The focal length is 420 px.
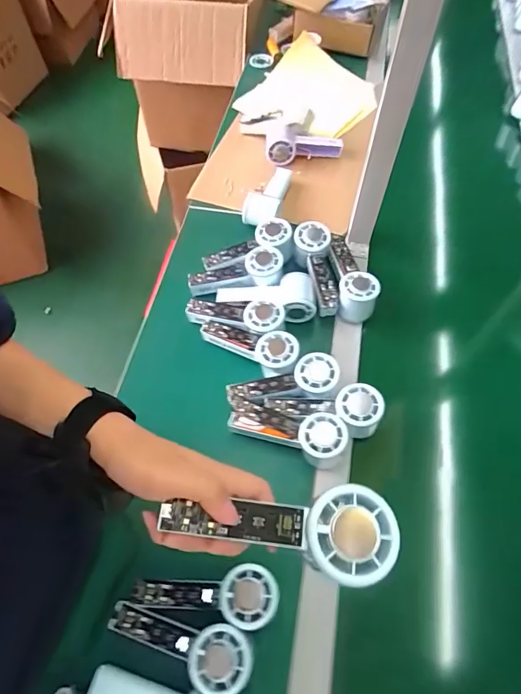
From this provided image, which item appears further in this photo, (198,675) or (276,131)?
(276,131)

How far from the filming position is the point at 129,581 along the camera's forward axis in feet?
1.48

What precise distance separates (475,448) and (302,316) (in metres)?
0.64

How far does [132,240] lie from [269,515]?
1736 millimetres

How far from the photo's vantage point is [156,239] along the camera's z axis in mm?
1793

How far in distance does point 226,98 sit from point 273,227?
0.65 m

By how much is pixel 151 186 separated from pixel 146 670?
1426 mm

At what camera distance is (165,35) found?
3.408ft

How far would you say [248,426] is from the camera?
0.55 meters

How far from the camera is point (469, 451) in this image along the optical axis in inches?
39.77

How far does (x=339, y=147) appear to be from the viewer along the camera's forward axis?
81.9cm

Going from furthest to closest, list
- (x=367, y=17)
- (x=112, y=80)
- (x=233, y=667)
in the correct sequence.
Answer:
(x=112, y=80), (x=367, y=17), (x=233, y=667)

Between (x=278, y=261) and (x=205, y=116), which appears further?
(x=205, y=116)

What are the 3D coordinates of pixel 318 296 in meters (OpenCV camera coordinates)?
(0.089, -0.078, 0.641)

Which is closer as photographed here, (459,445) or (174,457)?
(174,457)

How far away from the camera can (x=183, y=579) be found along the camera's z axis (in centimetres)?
45.7

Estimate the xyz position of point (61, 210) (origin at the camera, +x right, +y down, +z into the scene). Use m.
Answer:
(-0.889, -0.608, 1.872)

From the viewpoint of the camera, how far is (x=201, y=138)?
125.7 centimetres

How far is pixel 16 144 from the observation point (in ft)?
5.15

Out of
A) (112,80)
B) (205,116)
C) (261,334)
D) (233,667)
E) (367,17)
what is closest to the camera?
(233,667)

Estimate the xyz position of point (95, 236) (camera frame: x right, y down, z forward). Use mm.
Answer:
(-725, -488, 1845)

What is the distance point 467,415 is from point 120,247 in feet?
4.92

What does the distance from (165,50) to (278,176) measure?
567 mm
